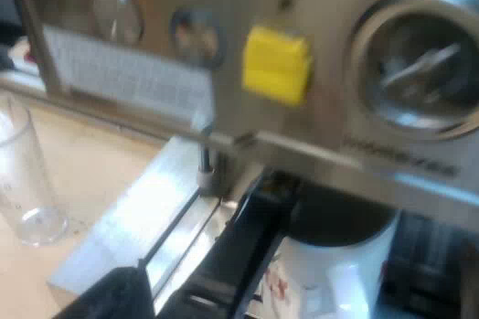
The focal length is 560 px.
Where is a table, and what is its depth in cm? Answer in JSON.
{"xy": [83, 164], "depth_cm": 51.9}
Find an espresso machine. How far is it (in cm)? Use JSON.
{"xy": [330, 8], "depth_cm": 15.0}
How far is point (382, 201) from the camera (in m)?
0.194
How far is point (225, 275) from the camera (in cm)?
21.4
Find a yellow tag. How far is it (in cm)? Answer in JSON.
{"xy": [274, 63], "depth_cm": 16.5}
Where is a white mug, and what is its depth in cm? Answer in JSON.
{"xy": [335, 273], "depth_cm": 27.9}
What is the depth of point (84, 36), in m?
0.190
